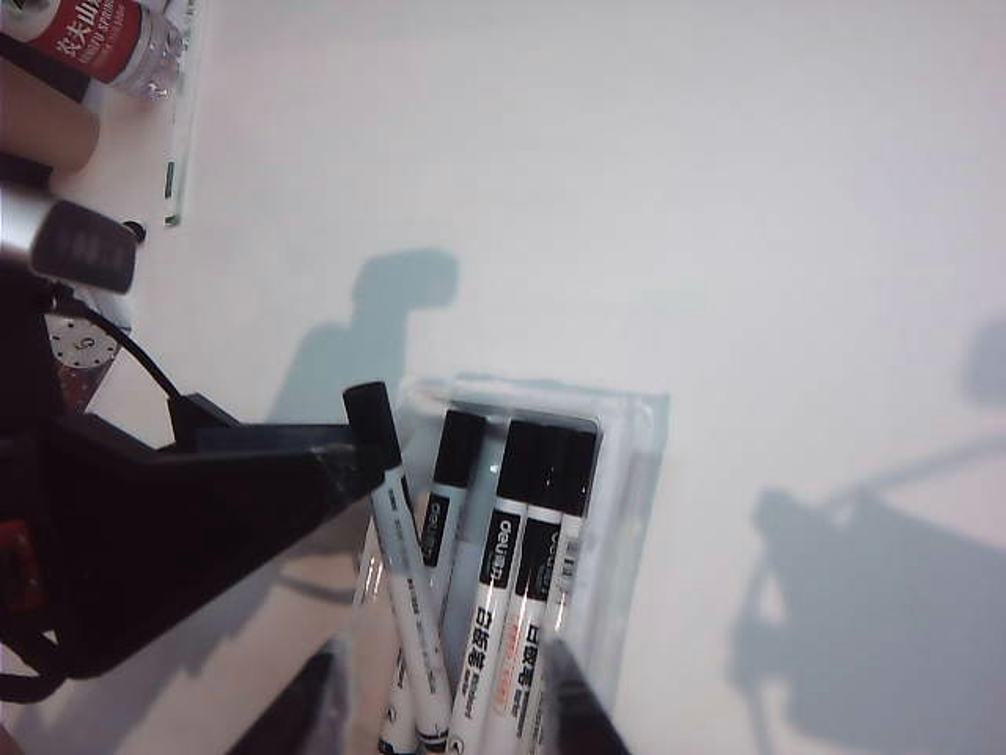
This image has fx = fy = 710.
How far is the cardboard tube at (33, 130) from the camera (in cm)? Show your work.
Physical size ≈ 5.8 cm
Edge pixels: (21, 156), (54, 90)
Apparent size = √((54 − 21)² + (156 − 90)²) = 74 px
Distance from the camera = focal length × physical size / apparent size = 710 × 5.8 / 74 = 55.6 cm
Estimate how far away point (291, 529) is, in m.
0.19
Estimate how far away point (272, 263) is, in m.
0.42
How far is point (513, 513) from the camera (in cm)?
27.3
